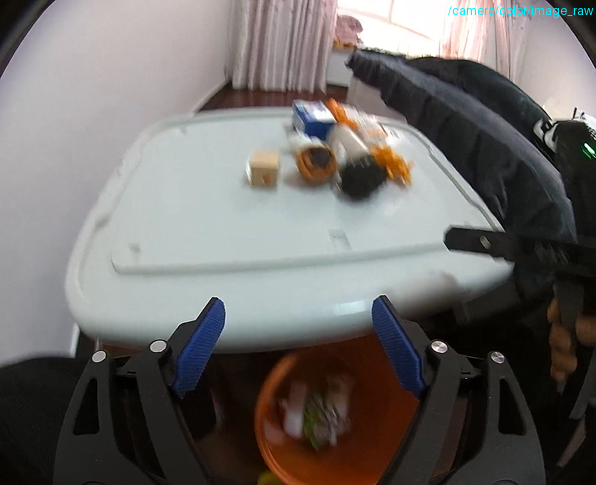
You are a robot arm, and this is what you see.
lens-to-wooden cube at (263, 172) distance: 274 mm
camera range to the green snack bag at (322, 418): 351 mm
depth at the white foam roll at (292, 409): 356 mm
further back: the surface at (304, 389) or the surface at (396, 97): the surface at (396, 97)
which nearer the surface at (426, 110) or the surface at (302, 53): the surface at (426, 110)
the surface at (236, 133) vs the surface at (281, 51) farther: the surface at (281, 51)
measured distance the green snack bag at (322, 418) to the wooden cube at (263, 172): 447 mm
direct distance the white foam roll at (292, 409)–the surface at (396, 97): 973 mm
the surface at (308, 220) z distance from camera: 256 mm
